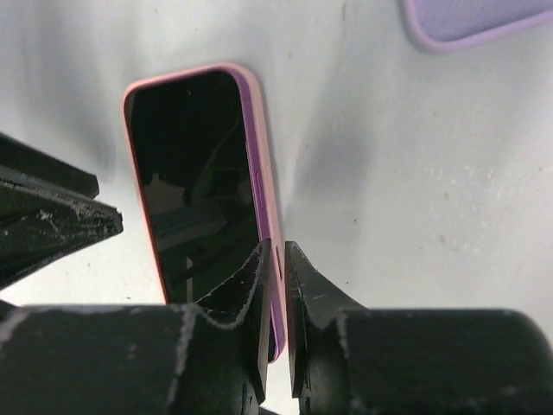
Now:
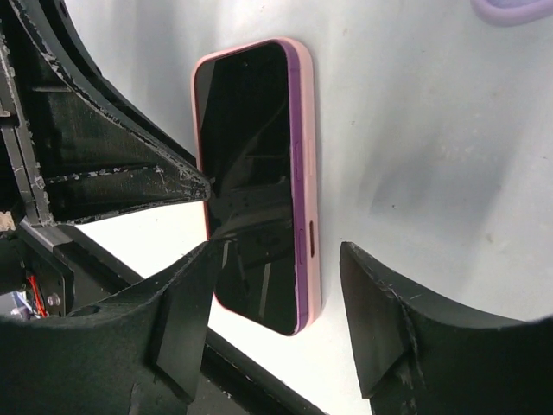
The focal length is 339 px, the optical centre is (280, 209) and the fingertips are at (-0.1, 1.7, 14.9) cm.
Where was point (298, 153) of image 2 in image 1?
[259, 182]
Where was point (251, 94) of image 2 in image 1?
[198, 123]
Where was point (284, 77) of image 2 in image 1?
[237, 106]
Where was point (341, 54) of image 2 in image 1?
[288, 78]
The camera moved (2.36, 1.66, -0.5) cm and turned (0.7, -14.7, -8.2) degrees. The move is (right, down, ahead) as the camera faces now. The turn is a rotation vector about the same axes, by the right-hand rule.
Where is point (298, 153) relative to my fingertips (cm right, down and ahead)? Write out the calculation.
Same point in image 1: (259, 182)
Lens distortion: small
With the camera's turn undone = (259, 182) rotated by (-0.7, 14.7, 8.2) degrees = (350, 189)
Parallax in x = 350 - 298 = 52 px
Pixels from centre = 350 - 280 = 70 px
Depth = (focal length · move right - pixels from centre · move ahead) / parallax = (339 · 2.36 - 70 · (-0.5)) / 52 = (800.04 - (-35)) / 52 = 835.04 / 52 = 16.1 cm
Right of the camera = (x - centre x) · depth / focal length = (298 - 280) · 16.1 / 339 = 0.9 cm
Down from the camera = (y - centre y) · depth / focal length = (153 - 209) · 16.1 / 339 = -2.7 cm
From the fingertips = (right, down, depth) - fingertips = (0.9, -2.7, 16.1) - (-0.1, 1.7, 14.9) = (1.0, -4.4, 1.2) cm
Would closing now pinch that exact spot? no
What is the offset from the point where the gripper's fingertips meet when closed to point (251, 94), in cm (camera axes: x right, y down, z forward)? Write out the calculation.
Same point in image 1: (198, 123)
Lens distortion: small
With the camera's turn undone = (198, 123) rotated by (-0.7, 14.7, 8.2) degrees = (299, 125)
Parallax in x = 299 - 251 = 48 px
Pixels from centre = 299 - 280 = 19 px
Depth = (focal length · move right - pixels from centre · move ahead) / parallax = (339 · 2.36 - 19 · (-0.5)) / 48 = (800.04 - (-9.5)) / 48 = 809.54 / 48 = 16.9 cm
Right of the camera = (x - centre x) · depth / focal length = (251 - 280) · 16.9 / 339 = -1.4 cm
Down from the camera = (y - centre y) · depth / focal length = (94 - 209) · 16.9 / 339 = -5.7 cm
From the fingertips = (right, down, depth) - fingertips = (-1.4, -5.7, 16.9) - (-0.1, 1.7, 14.9) = (-1.3, -7.4, 2.0) cm
Would closing now pinch that exact spot? no
